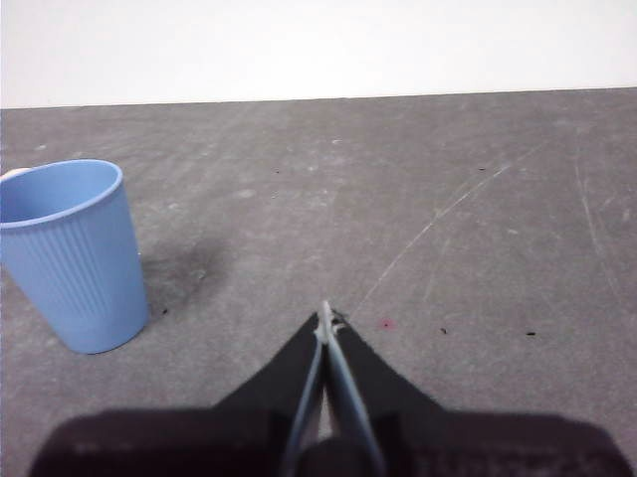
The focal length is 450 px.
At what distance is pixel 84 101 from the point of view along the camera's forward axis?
0.783 metres

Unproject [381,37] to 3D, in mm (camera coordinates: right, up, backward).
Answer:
(82, 296, -665)

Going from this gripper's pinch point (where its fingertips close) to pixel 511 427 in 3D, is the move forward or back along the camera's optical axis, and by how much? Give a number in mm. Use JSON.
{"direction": "back", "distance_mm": 78}

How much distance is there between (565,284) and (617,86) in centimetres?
50.5

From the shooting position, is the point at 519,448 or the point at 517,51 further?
the point at 517,51

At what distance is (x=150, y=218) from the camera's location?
1.445ft

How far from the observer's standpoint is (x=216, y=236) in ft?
1.324

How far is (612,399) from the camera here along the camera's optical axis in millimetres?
238

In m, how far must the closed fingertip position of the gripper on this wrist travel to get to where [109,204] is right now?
0.175

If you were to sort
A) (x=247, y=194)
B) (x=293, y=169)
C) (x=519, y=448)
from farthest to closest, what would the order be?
(x=293, y=169) > (x=247, y=194) > (x=519, y=448)

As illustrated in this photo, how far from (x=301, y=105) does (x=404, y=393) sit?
0.668 m

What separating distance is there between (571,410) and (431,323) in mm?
90

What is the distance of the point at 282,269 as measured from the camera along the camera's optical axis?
35.5cm

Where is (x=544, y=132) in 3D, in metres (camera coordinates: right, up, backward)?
(0.262, 0.126, -0.542)

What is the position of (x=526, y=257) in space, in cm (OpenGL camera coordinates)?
(15.2, -1.6, -34.3)

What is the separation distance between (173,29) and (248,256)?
19.55 inches

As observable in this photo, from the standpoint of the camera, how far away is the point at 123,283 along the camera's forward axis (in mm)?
280

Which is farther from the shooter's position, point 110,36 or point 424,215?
point 110,36

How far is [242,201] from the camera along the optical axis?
458 mm

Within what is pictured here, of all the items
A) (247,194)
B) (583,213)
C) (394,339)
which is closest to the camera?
(394,339)

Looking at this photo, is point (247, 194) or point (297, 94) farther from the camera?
point (297, 94)

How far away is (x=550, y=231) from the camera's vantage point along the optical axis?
1.215 feet

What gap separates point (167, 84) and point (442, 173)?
511mm

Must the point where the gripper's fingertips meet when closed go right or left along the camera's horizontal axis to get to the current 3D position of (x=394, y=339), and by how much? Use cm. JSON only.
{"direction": "right", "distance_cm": 4.3}

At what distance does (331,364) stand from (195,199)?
39.0cm

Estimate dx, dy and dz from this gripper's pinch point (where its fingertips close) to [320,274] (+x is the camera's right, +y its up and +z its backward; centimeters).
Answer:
(-0.4, -0.3, -21.2)

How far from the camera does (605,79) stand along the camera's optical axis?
25.89 inches
